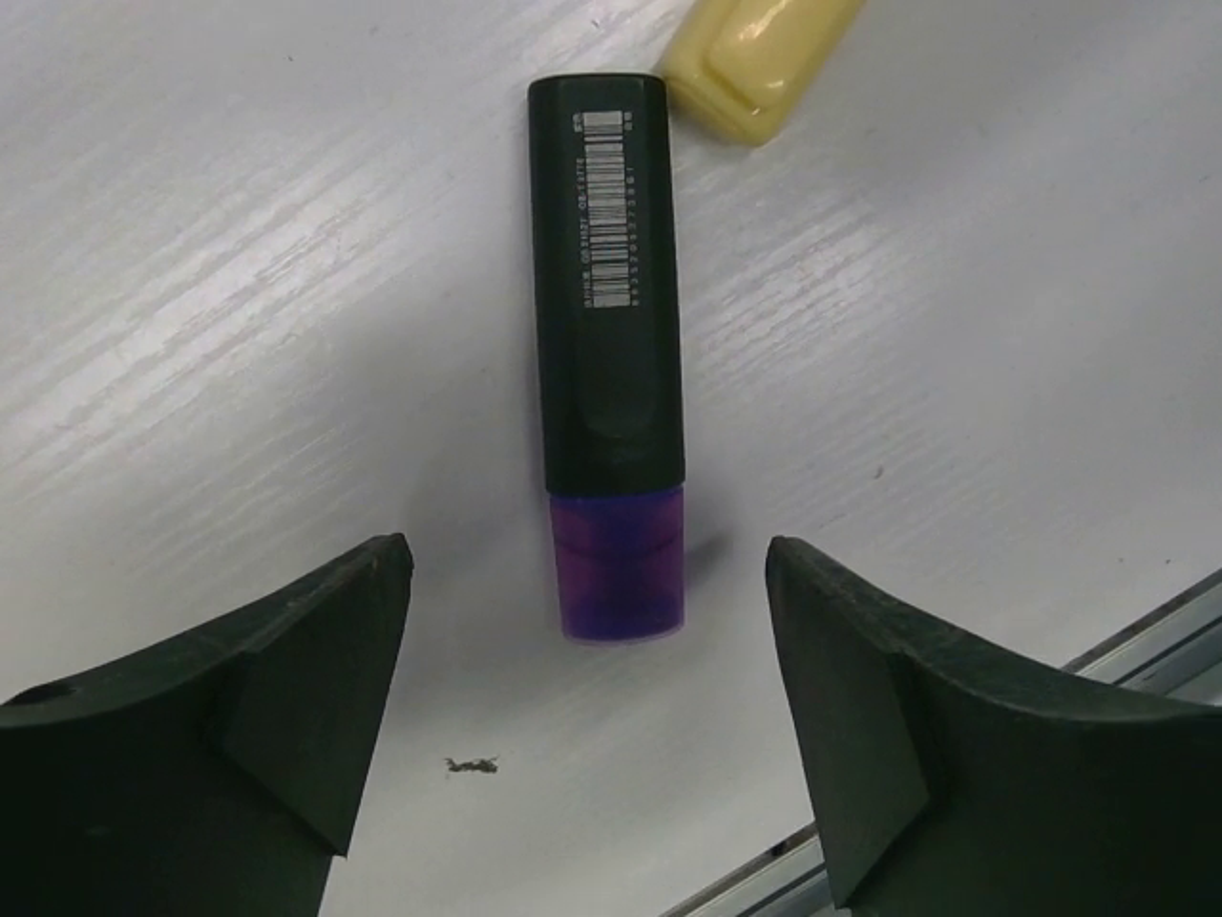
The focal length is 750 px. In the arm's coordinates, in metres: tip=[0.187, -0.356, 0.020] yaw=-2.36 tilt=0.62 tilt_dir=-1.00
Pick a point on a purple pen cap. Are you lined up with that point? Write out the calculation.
Purple pen cap: pixel (617, 543)
Spot straight below the gripper: (586, 550)
Error right in the picture ≈ 0.006 m
Error up in the picture ≈ 0.003 m
Picture right, in the arm's axes = (cos(yaw), sin(yaw)) = (cos(-2.36), sin(-2.36)) = (-0.710, -0.704)
Picture up, in the arm's axes = (-sin(yaw), cos(yaw)) = (0.704, -0.710)
Move = error right * picture right + error up * picture up = 0.006 * (-0.710, -0.704) + 0.003 * (0.704, -0.710) = (-0.002, -0.006) m
New position = tip + move = (0.187, -0.356) + (-0.002, -0.006) = (0.185, -0.362) m
Distance to move = sqrt((-0.002)^2 + (-0.006)^2) = 0.006 m
Lined up (within 0.02 m)? 0.006 < 0.02, so yes
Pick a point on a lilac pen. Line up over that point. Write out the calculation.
Lilac pen: pixel (600, 132)
Spot straight below the gripper: (586, 550)
Error right in the picture ≈ 0.004 m
Error up in the picture ≈ 0.076 m
Picture right, in the arm's axes = (cos(yaw), sin(yaw)) = (cos(-2.36), sin(-2.36)) = (-0.710, -0.704)
Picture up, in the arm's axes = (-sin(yaw), cos(yaw)) = (0.704, -0.710)
Move = error right * picture right + error up * picture up = 0.004 * (-0.710, -0.704) + 0.076 * (0.704, -0.710) = (0.051, -0.057) m
New position = tip + move = (0.187, -0.356) + (0.051, -0.057) = (0.238, -0.413) m
Distance to move = sqrt(0.051^2 + (-0.057)^2) = 0.076 m
Already lined up (within 0.02 m)? 0.076 >= 0.02, so no
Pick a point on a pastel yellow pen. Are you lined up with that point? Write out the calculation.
Pastel yellow pen: pixel (739, 62)
Spot straight below the gripper: (586, 550)
Error right in the picture ≈ 0.027 m
Error up in the picture ≈ 0.086 m
Picture right, in the arm's axes = (cos(yaw), sin(yaw)) = (cos(-2.36), sin(-2.36)) = (-0.710, -0.704)
Picture up, in the arm's axes = (-sin(yaw), cos(yaw)) = (0.704, -0.710)
Move = error right * picture right + error up * picture up = 0.027 * (-0.710, -0.704) + 0.086 * (0.704, -0.710) = (0.041, -0.080) m
New position = tip + move = (0.187, -0.356) + (0.041, -0.080) = (0.228, -0.436) m
Distance to move = sqrt(0.041^2 + (-0.080)^2) = 0.090 m
Lined up (within 0.02 m)? 0.090 >= 0.02, so no
